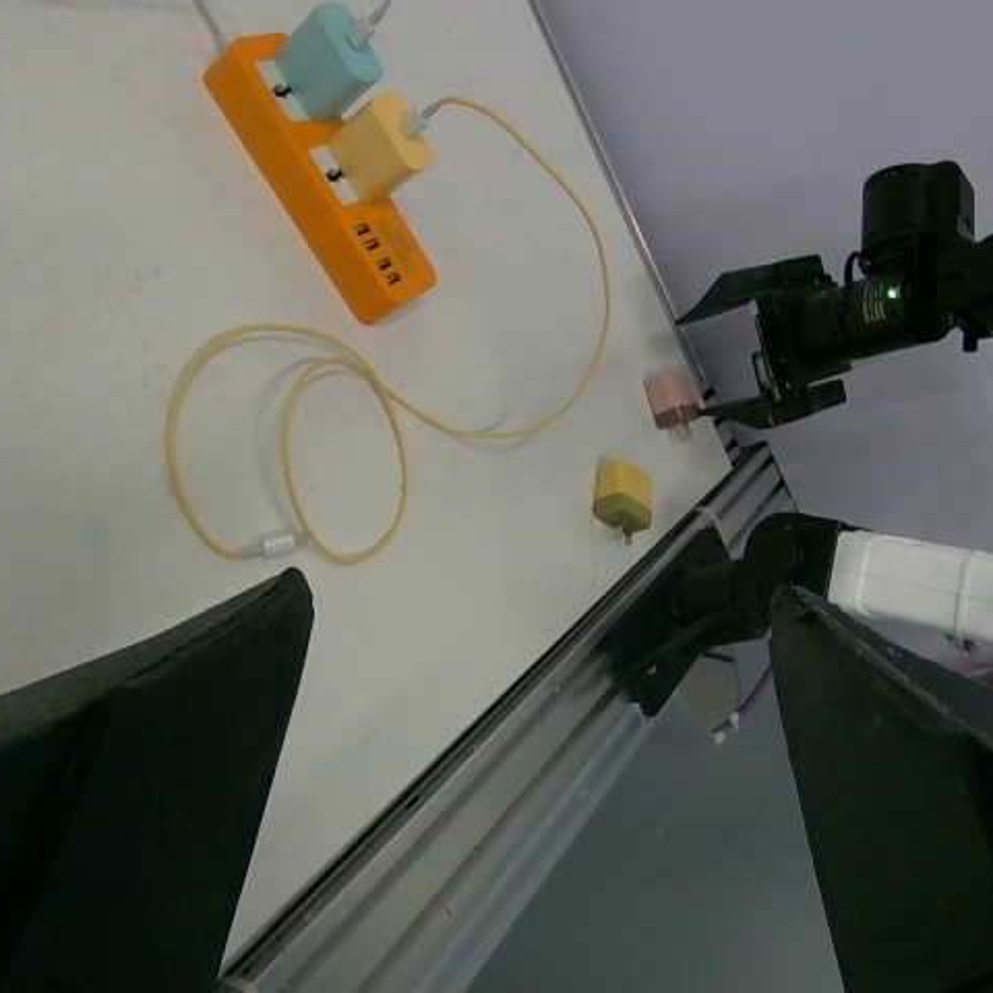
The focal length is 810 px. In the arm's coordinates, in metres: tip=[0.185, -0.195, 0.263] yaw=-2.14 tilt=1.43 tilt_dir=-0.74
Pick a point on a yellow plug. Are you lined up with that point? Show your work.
Yellow plug: at (385, 143)
Going straight down, the gripper lands at: (41, 744)
Offset right in the image ≈ 0.057 m
Offset up in the image ≈ 0.314 m
Image right, in the arm's axes = (cos(yaw), sin(yaw)) = (cos(-2.14), sin(-2.14)) = (-0.539, -0.842)
Image up, in the arm's axes = (-sin(yaw), cos(yaw)) = (0.842, -0.539)
Move = offset right · image right + offset up · image up = 0.057 · (-0.539, -0.842) + 0.314 · (0.842, -0.539) = (0.234, -0.217) m
Target = tip + move = (0.185, -0.195) + (0.234, -0.217) = (0.419, -0.412) m
Length of the move = √(0.234² + (-0.217)²) = 0.319 m
Lined up (within 0.02 m)? 0.319 ≥ 0.02, so no
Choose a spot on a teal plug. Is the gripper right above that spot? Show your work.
Teal plug: at (334, 50)
Going straight down, the gripper lands at: (41, 744)
Offset right in the image ≈ 0.016 m
Offset up in the image ≈ 0.344 m
Image right, in the arm's axes = (cos(yaw), sin(yaw)) = (cos(-2.14), sin(-2.14)) = (-0.539, -0.842)
Image up, in the arm's axes = (-sin(yaw), cos(yaw)) = (0.842, -0.539)
Move = offset right · image right + offset up · image up = 0.016 · (-0.539, -0.842) + 0.344 · (0.842, -0.539) = (0.281, -0.199) m
Target = tip + move = (0.185, -0.195) + (0.281, -0.199) = (0.466, -0.394) m
Length of the move = √(0.281² + (-0.199)²) = 0.344 m
Lined up (within 0.02 m)? 0.344 ≥ 0.02, so no
